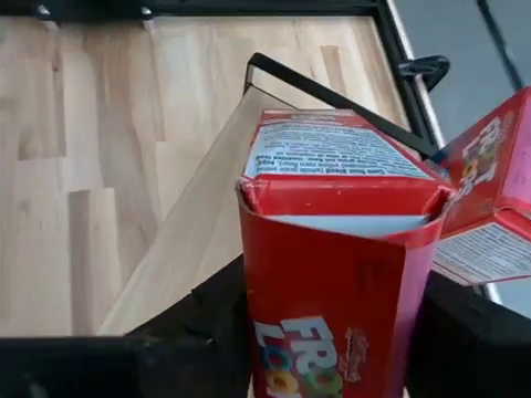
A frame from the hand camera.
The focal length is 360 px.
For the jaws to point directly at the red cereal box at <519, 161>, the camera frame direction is up.
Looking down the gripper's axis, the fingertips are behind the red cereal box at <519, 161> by 5 cm.
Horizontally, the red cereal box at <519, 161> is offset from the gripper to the right.
